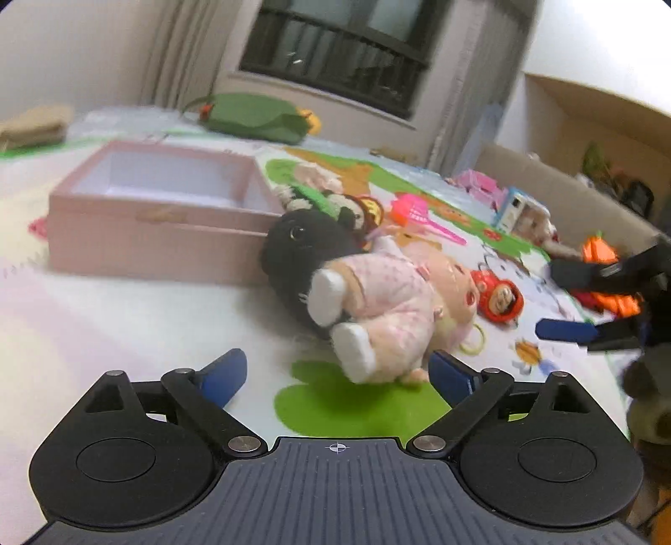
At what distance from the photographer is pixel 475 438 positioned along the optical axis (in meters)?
0.059

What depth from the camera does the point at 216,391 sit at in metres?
0.102

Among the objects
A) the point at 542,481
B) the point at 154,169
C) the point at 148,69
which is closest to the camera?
the point at 542,481

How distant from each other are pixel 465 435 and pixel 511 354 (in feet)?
0.840

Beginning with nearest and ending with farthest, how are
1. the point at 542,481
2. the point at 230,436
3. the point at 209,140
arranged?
the point at 542,481, the point at 230,436, the point at 209,140

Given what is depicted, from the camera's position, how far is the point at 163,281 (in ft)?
0.686

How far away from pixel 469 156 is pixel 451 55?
87.4 cm

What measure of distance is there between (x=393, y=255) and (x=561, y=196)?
1.415 metres

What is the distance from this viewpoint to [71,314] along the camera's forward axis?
14.8 cm

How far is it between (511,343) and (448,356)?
22.1 cm

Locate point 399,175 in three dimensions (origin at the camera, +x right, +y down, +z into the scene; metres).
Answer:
(0.228, -0.361, 1.060)

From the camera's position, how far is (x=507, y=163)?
1.432 m

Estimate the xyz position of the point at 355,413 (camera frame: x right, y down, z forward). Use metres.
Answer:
(0.011, 0.078, 0.166)

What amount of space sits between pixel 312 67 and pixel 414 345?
92.40 inches

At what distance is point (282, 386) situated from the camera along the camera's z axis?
16.9 centimetres

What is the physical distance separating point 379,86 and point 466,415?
2521 millimetres

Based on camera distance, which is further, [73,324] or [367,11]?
[367,11]

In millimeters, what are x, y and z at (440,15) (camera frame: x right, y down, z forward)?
(838, -2096, 1759)

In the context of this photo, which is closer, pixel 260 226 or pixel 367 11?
pixel 260 226

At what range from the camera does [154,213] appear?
179mm

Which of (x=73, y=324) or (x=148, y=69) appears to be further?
(x=148, y=69)

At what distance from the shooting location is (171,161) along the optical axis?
322mm

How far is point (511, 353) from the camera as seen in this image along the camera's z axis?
0.893ft
